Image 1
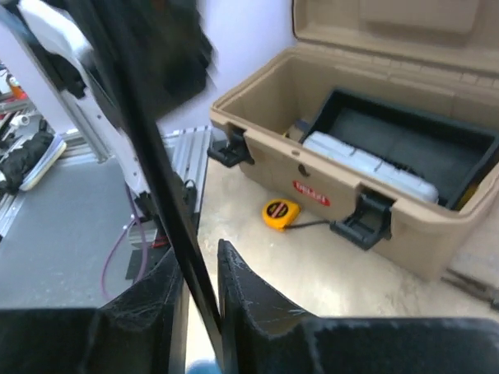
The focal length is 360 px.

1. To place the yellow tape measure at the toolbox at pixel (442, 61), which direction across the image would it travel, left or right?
Right
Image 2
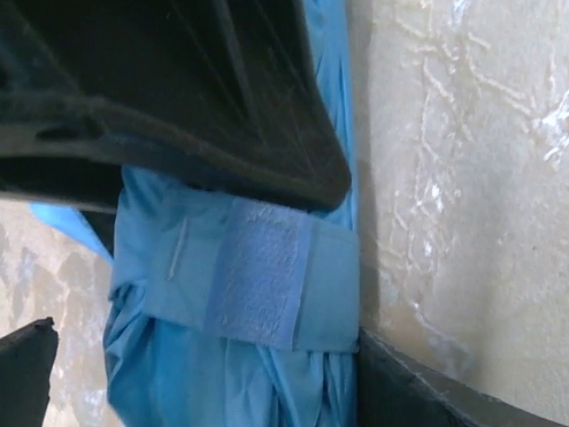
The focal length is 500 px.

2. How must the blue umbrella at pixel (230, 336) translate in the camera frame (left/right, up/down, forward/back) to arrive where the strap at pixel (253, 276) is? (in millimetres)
Right: 5 millimeters, up: 13 millimeters, forward: 1 millimeter
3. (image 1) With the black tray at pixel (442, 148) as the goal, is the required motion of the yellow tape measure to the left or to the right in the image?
Right
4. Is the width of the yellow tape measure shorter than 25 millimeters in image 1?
Nope
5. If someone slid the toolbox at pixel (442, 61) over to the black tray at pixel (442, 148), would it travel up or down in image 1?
Down
